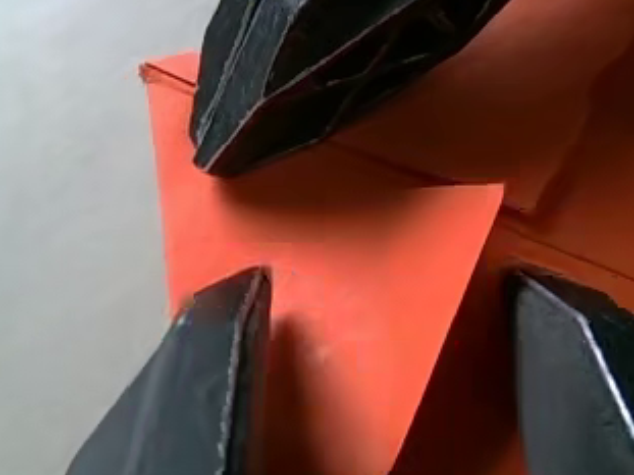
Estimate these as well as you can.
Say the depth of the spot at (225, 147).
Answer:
4.3 inches
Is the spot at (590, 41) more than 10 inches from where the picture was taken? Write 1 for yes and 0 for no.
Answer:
0
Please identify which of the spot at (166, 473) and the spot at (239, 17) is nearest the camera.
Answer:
the spot at (166, 473)
